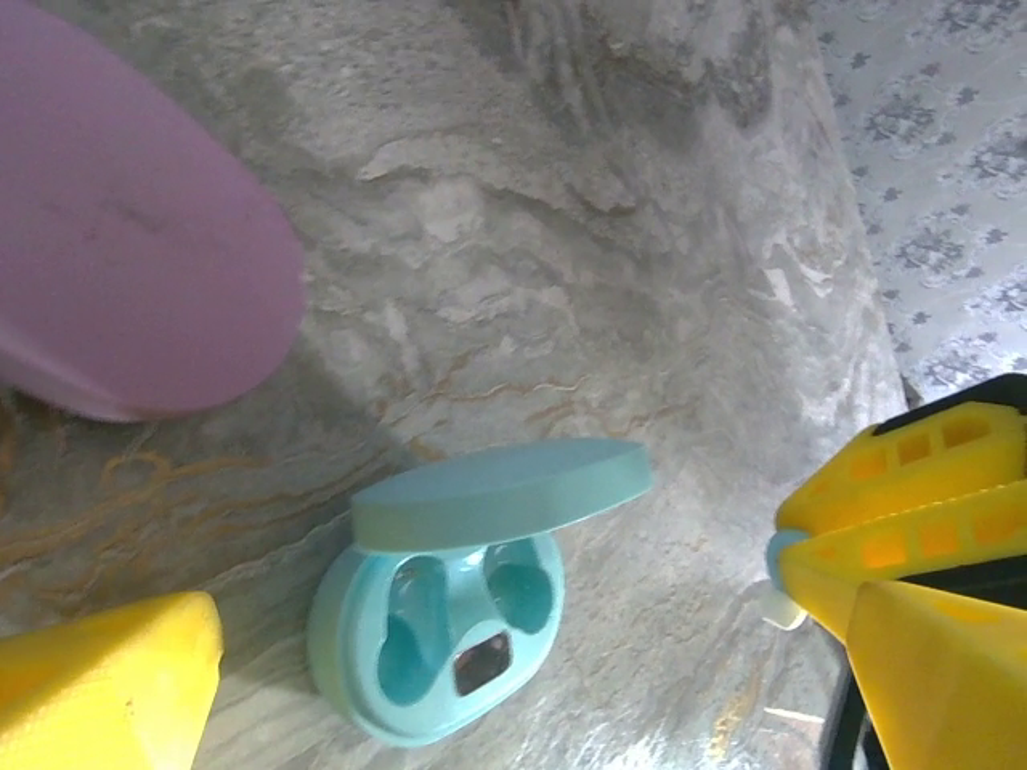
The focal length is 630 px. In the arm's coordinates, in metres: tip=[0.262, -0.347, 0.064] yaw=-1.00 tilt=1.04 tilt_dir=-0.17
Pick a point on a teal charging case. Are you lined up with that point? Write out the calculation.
Teal charging case: at (437, 613)
Spot straight below the gripper: (395, 608)
Gap right in the image ~ 0.009 m
Gap up in the image ~ -0.001 m
Image right, in the arm's axes = (cos(yaw), sin(yaw)) = (cos(-1.00), sin(-1.00)) = (0.540, -0.841)
Image up, in the arm's axes = (-sin(yaw), cos(yaw)) = (0.841, 0.540)
Move = gap right * image right + gap up * image up = 0.009 * (0.540, -0.841) + (-0.001) * (0.841, 0.540) = (0.004, -0.008) m
Target = tip + move = (0.262, -0.347) + (0.004, -0.008) = (0.266, -0.355) m
Distance to move = sqrt(0.004**2 + (-0.008)**2) = 0.009 m
Lined up (within 0.02 m)? 0.009 < 0.02, so yes
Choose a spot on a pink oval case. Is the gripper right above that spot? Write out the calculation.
Pink oval case: at (151, 260)
Spot straight below the gripper: (395, 608)
Gap right in the image ~ -0.051 m
Gap up in the image ~ 0.047 m
Image right, in the arm's axes = (cos(yaw), sin(yaw)) = (cos(-1.00), sin(-1.00)) = (0.540, -0.841)
Image up, in the arm's axes = (-sin(yaw), cos(yaw)) = (0.841, 0.540)
Move = gap right * image right + gap up * image up = -0.051 * (0.540, -0.841) + 0.047 * (0.841, 0.540) = (0.012, 0.068) m
Target = tip + move = (0.262, -0.347) + (0.012, 0.068) = (0.274, -0.279) m
Distance to move = sqrt(0.012**2 + 0.068**2) = 0.069 m
Lined up (within 0.02 m)? 0.069 >= 0.02, so no
